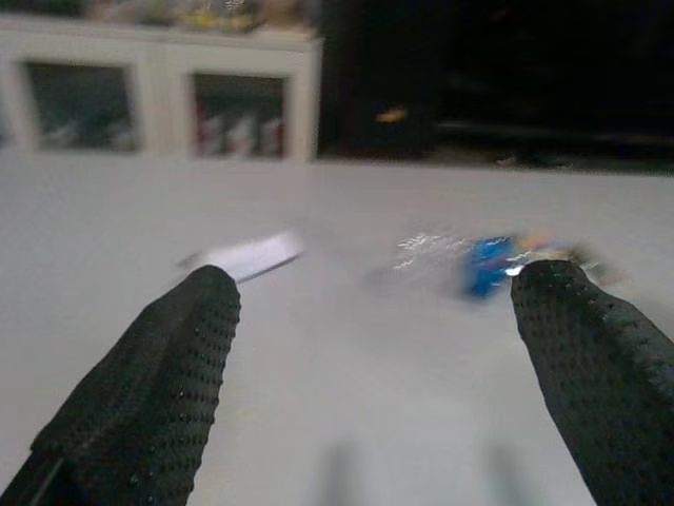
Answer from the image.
For this image, determine the depth of the point at (487, 277). Measure in cm. Reply in plain English.
=> The point at (487, 277) sits about 31.9 cm away.
Estimate, in the real 3D scene, the distance from the roll seen at (243, 255) to the point at (517, 311). Measure in cm. Reply in plain English.
=> roughly 27.8 cm
Looking at this photo, what's the depth of the bottle seen at (486, 261)? Measure in cm. Reply in plain English.
=> 31.5 cm from the camera.
